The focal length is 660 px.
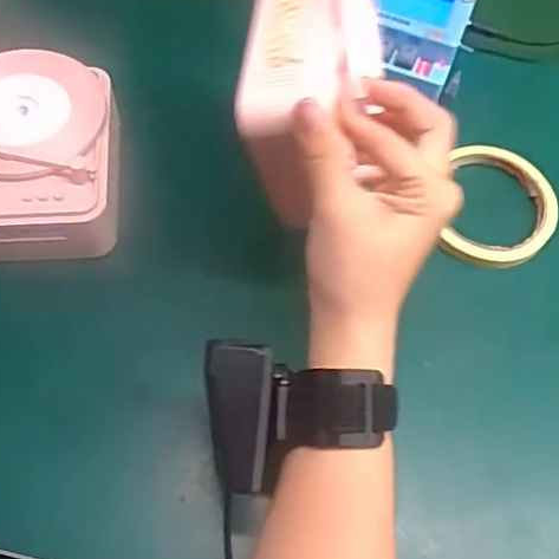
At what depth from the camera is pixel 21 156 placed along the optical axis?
0.40m

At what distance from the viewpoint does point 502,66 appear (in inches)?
20.84

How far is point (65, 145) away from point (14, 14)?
0.840 ft

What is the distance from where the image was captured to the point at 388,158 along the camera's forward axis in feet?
1.01

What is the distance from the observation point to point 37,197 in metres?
0.39

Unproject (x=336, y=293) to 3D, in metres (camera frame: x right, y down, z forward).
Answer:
(0.026, 0.007, 0.303)

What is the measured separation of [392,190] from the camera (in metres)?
0.30

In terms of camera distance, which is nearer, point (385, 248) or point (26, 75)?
point (385, 248)

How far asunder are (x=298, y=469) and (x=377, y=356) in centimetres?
6.4

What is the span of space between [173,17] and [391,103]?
1.000 ft

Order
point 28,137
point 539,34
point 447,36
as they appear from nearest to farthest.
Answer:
point 28,137, point 447,36, point 539,34

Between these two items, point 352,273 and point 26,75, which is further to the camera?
point 26,75

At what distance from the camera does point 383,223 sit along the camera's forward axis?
0.985 feet

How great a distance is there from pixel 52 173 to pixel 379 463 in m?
0.26

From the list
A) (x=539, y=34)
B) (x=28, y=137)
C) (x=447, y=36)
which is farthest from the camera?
(x=539, y=34)

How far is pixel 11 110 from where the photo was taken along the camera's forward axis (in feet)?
1.38

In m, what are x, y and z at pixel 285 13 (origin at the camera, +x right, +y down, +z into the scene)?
(0.003, -0.130, 0.332)

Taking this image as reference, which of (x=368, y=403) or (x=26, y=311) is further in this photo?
(x=26, y=311)

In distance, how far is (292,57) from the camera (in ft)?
1.03

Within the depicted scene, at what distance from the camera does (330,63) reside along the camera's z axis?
31.1cm

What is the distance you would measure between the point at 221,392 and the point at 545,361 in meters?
0.22

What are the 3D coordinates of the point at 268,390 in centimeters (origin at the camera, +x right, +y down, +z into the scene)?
(-0.5, 5.2, 30.7)

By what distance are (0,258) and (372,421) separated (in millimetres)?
259
